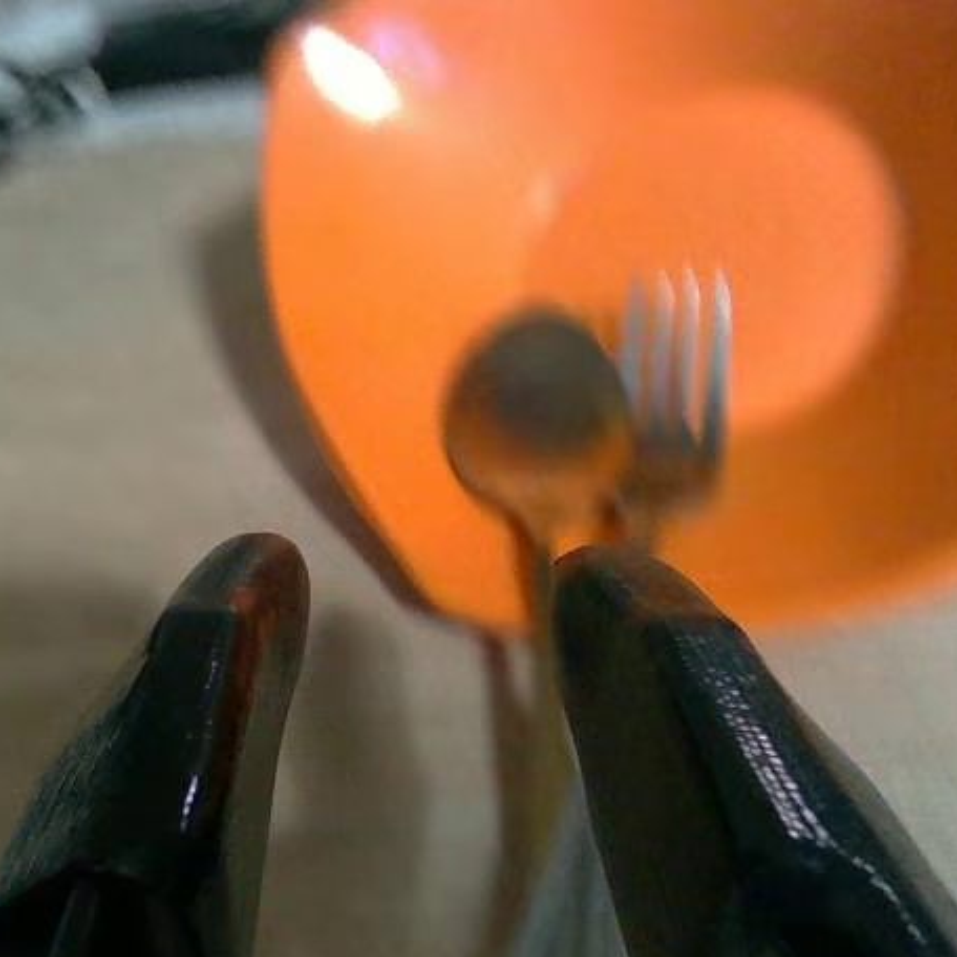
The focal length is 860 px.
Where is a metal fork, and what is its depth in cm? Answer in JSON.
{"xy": [674, 378], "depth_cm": 19.1}
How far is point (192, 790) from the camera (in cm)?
6.1
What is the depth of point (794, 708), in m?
0.067
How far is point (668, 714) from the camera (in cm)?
6.8
